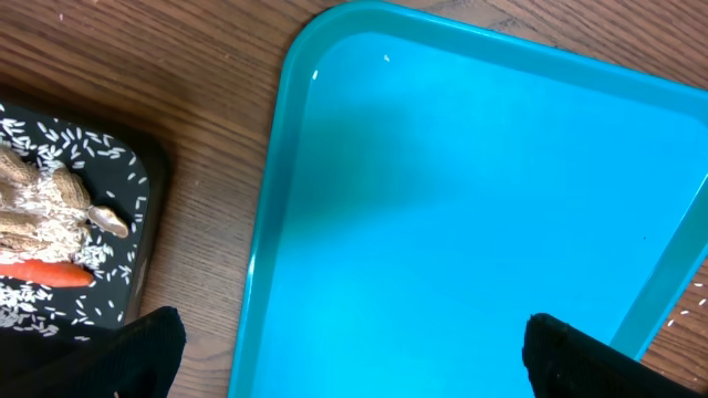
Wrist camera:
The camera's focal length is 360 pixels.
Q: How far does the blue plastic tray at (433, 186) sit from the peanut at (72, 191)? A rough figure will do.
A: 0.22 meters
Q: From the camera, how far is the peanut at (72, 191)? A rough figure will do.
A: 0.21 meters
